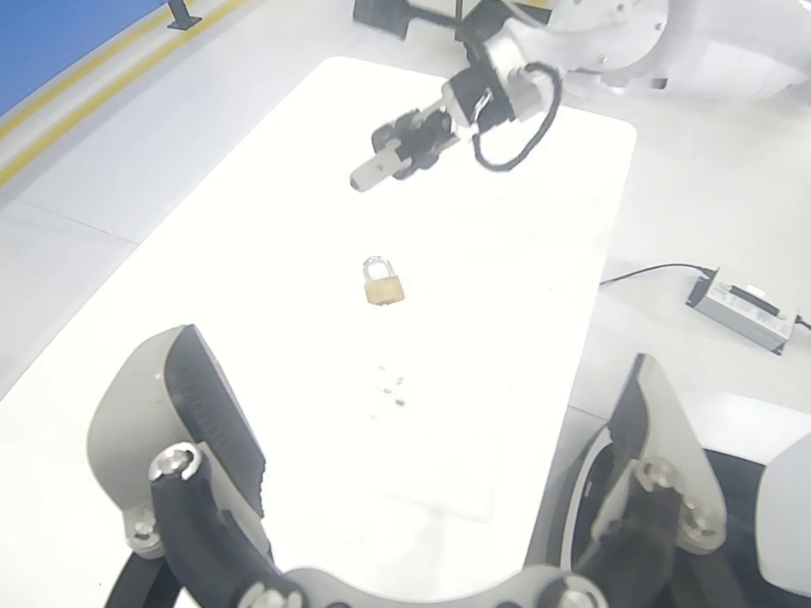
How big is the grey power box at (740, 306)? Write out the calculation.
True size ≈ 28.1 cm
Opposite edges: (696, 282), (790, 334)
Size in the image = √((790 − 696)² + (334 − 282)²) = 107 px
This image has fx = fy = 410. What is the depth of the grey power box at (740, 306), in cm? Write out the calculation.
Depth = focal length × true size ÷ size in the image = 410 × 28.1 ÷ 107 = 107.7 cm
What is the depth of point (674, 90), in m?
0.322
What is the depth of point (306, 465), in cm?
40.4
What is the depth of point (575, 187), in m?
0.601
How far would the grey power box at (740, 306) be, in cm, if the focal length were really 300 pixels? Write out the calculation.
Depth = focal length × true size ÷ size in the image = 300 × 28.1 ÷ 107 = 78.8 cm
